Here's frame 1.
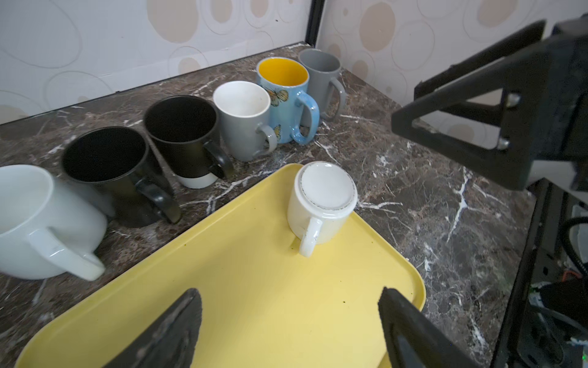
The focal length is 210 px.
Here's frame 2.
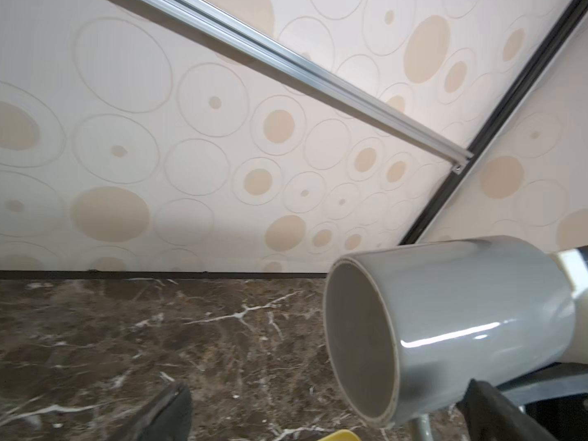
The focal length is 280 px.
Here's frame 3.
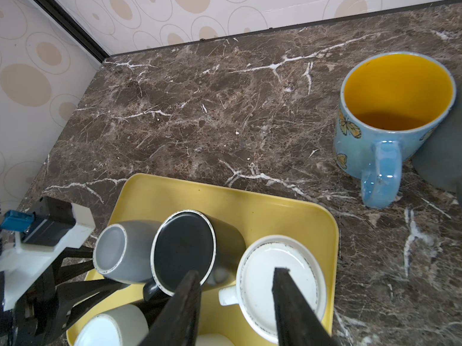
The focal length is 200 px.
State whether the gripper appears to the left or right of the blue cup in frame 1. right
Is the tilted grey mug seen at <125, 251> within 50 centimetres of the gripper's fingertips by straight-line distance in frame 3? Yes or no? yes
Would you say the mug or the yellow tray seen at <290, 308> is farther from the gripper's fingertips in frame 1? the mug
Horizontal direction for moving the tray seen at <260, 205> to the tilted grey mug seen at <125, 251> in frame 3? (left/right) left
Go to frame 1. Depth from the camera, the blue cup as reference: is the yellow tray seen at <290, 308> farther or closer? closer
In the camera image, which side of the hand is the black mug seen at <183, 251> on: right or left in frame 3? left
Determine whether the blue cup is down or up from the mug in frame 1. up
